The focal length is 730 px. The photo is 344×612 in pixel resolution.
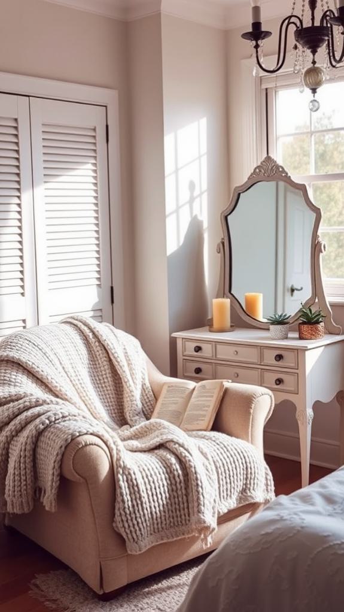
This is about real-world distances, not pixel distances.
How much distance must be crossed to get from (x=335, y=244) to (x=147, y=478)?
1.85m

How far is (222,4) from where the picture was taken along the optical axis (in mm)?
4035

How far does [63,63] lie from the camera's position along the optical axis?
12.2 ft

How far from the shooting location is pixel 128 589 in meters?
2.69

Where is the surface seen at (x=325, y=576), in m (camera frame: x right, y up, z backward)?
(0.32, -0.57, -1.53)

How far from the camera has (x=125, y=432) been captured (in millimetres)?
3109

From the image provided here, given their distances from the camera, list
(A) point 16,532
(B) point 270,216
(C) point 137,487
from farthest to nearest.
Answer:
(B) point 270,216 > (A) point 16,532 > (C) point 137,487

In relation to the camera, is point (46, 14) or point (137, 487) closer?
point (137, 487)

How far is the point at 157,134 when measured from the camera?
155 inches

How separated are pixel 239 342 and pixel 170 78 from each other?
57.5 inches

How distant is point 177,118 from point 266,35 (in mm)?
1858

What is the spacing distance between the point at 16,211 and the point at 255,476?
67.8 inches

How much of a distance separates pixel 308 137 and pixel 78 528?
2437mm

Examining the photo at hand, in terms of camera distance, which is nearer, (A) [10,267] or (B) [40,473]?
(B) [40,473]

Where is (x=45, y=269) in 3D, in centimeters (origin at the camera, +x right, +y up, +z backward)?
(-65, 18, -372)

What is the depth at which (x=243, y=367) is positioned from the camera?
144 inches

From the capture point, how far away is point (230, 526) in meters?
2.91

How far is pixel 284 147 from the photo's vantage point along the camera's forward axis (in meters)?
4.09

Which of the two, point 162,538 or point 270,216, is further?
point 270,216

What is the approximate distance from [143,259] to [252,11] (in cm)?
207

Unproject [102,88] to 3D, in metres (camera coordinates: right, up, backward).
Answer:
(-0.38, 1.16, -3.92)

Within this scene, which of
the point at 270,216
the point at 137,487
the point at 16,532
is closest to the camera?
the point at 137,487

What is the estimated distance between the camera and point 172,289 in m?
4.01
